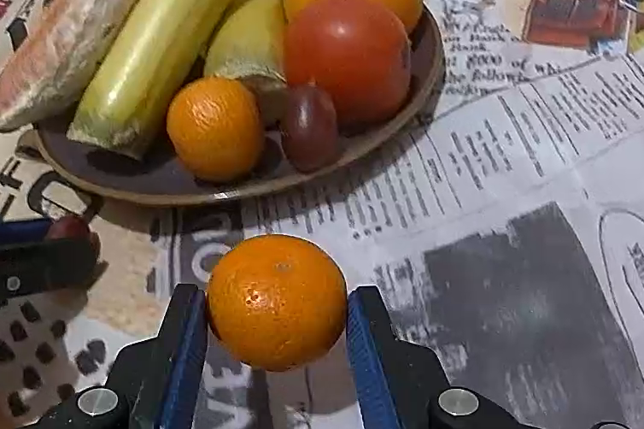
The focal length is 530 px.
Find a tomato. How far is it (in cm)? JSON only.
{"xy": [346, 46], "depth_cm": 17.6}
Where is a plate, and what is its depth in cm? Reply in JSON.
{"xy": [156, 181], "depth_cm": 19.6}
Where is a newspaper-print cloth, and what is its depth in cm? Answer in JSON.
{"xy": [630, 215], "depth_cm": 15.4}
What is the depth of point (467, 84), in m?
0.212
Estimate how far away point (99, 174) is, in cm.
20.1
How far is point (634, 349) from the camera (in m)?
0.128
